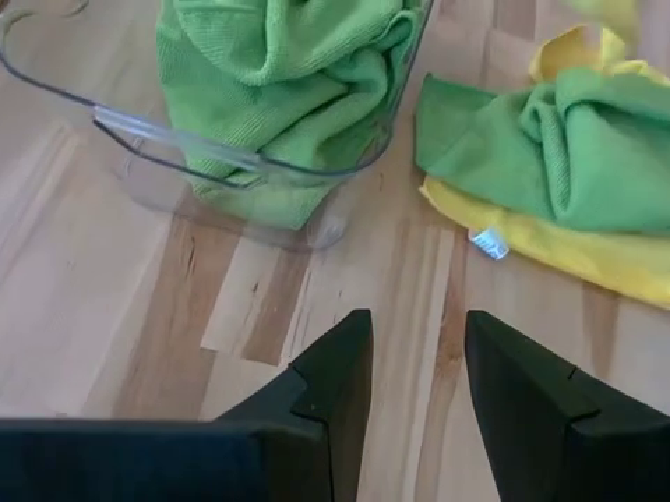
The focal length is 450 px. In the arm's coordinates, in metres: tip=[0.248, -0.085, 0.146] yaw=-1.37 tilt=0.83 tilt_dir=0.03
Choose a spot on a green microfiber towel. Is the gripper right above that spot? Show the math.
Green microfiber towel: at (582, 151)
Spot straight below the gripper: (351, 415)
Error right in the picture ≈ 0.130 m
Error up in the picture ≈ 0.148 m
Picture right, in the arm's axes = (cos(yaw), sin(yaw)) = (cos(-1.37), sin(-1.37)) = (0.199, -0.980)
Picture up, in the arm's axes = (-sin(yaw), cos(yaw)) = (0.980, 0.199)
Move = error right × picture right + error up × picture up = 0.130 × (0.199, -0.980) + 0.148 × (0.980, 0.199) = (0.171, -0.098) m
Goal = tip + move = (0.248, -0.085) + (0.171, -0.098) = (0.419, -0.183) m
Length of the move = √(0.171² + (-0.098)²) = 0.197 m
Lined up (within 0.02 m)? 0.197 ≥ 0.02, so no
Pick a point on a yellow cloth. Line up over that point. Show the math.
Yellow cloth: at (648, 267)
Spot straight below the gripper: (351, 415)
Error right in the picture ≈ 0.188 m
Error up in the picture ≈ 0.092 m
Picture right, in the arm's axes = (cos(yaw), sin(yaw)) = (cos(-1.37), sin(-1.37)) = (0.199, -0.980)
Picture up, in the arm's axes = (-sin(yaw), cos(yaw)) = (0.980, 0.199)
Move = error right × picture right + error up × picture up = 0.188 × (0.199, -0.980) + 0.092 × (0.980, 0.199) = (0.128, -0.166) m
Goal = tip + move = (0.248, -0.085) + (0.128, -0.166) = (0.376, -0.251) m
Length of the move = √(0.128² + (-0.166)²) = 0.210 m
Already lined up (within 0.02 m)? 0.210 ≥ 0.02, so no
